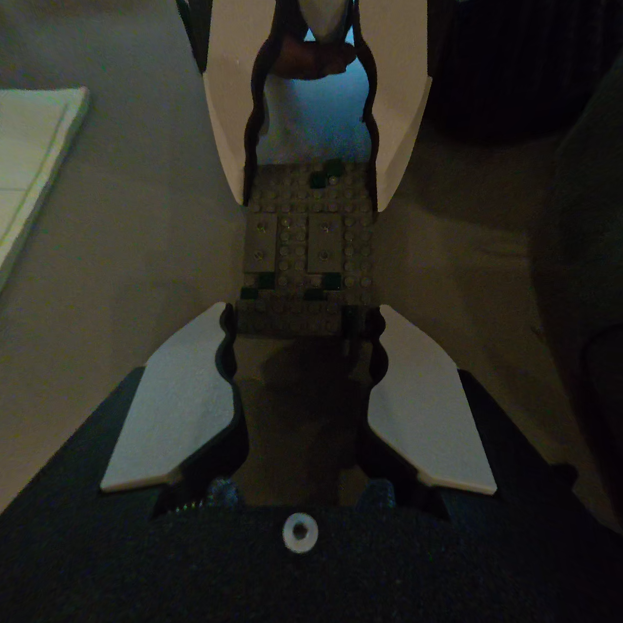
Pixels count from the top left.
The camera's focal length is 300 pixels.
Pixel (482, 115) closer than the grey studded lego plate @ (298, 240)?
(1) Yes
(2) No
2
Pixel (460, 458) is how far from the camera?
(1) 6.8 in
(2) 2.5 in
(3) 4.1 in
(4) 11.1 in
2
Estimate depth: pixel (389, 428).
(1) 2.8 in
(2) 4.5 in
1
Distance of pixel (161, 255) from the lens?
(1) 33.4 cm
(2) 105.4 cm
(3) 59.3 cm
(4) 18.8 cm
4
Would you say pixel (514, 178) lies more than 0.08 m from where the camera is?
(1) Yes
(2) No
1
